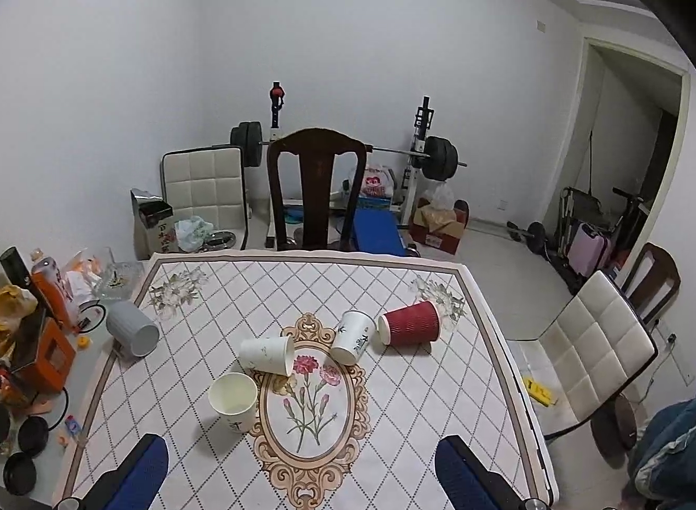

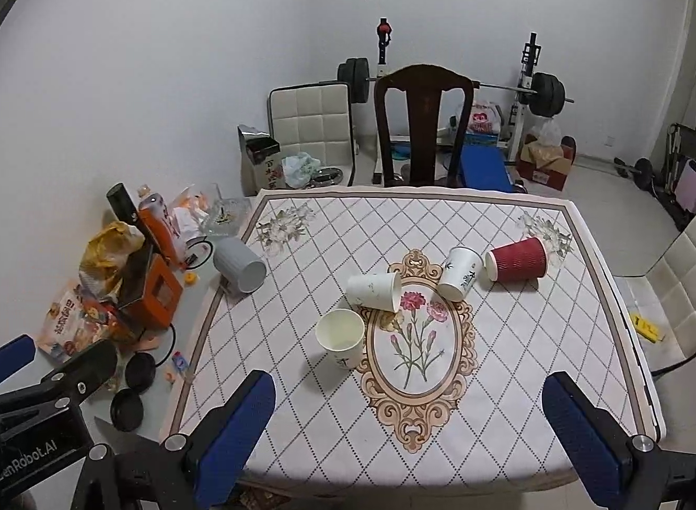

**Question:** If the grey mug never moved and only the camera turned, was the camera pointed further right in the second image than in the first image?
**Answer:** no

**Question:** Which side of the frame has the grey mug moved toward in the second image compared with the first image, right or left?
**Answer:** right

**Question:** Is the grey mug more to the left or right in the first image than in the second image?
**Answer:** left

